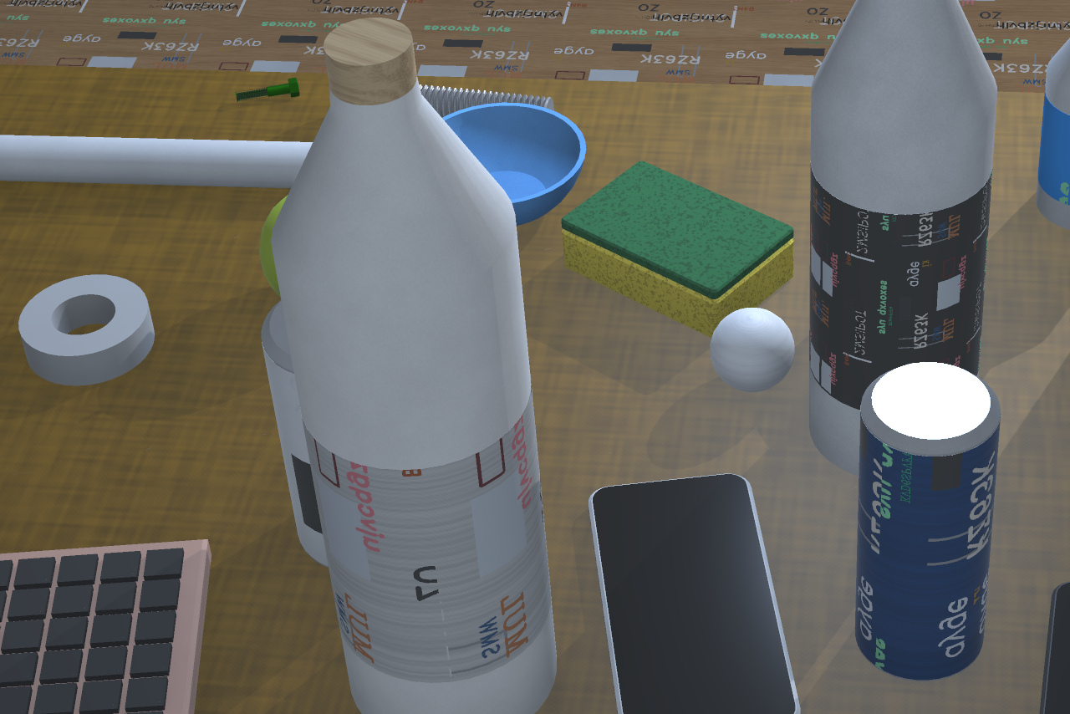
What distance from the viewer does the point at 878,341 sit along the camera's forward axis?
39.62 inches

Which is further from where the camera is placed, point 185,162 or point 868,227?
point 185,162

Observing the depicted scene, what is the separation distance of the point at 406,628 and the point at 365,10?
2.160 metres

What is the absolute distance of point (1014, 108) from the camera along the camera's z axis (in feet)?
4.182

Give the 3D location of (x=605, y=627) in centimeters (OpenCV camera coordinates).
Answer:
(3.0, 11.5, 99.4)

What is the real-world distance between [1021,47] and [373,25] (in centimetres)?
214.1

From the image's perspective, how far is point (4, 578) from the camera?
102.5cm

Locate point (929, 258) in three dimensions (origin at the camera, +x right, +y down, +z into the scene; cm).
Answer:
(16.4, -4.1, 97.6)

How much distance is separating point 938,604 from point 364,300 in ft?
0.912

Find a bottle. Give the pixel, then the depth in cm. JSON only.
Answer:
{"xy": [415, 395], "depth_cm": 83.3}

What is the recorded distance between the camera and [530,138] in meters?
1.254

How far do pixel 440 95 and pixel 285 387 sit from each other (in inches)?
13.57

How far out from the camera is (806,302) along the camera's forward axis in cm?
115.9

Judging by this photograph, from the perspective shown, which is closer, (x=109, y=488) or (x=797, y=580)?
(x=797, y=580)

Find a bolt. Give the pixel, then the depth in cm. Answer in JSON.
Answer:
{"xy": [272, 90], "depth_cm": 132.8}

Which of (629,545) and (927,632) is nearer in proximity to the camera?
(927,632)

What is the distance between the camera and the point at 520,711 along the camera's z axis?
3.140 ft

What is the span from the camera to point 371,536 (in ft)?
2.897

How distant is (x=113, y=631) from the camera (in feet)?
3.266
